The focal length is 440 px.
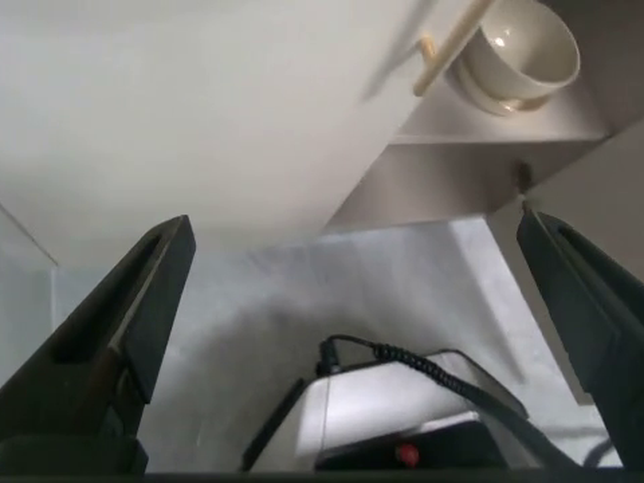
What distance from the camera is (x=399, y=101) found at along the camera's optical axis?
404mm

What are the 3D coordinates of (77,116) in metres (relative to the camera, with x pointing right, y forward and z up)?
(-0.183, 0.326, 0.094)

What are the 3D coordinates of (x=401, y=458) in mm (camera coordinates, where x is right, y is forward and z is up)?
(103, 555, -279)

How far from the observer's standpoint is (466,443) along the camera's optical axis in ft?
1.94

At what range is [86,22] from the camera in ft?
0.82

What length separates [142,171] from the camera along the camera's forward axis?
0.42 metres

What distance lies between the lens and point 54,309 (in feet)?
2.28

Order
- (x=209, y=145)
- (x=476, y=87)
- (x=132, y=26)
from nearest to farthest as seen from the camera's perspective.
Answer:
(x=132, y=26) < (x=209, y=145) < (x=476, y=87)

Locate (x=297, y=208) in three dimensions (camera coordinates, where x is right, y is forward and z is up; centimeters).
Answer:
(-3.4, 59.9, 4.5)

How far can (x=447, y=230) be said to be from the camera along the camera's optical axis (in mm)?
970

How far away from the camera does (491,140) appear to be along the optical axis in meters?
0.56

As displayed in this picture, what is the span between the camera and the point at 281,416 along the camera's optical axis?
0.56m

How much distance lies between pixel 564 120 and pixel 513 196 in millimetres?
210

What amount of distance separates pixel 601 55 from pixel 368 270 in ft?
1.71

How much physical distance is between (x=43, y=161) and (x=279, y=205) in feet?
0.90

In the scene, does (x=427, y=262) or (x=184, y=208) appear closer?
(x=184, y=208)

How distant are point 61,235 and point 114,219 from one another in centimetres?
7.6

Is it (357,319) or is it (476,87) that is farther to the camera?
(357,319)

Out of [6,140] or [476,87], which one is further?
[476,87]

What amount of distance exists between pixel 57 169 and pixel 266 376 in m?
0.51

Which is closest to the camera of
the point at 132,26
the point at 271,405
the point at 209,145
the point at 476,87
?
the point at 132,26

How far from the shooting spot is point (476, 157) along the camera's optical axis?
0.87 meters

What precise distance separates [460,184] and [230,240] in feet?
1.53
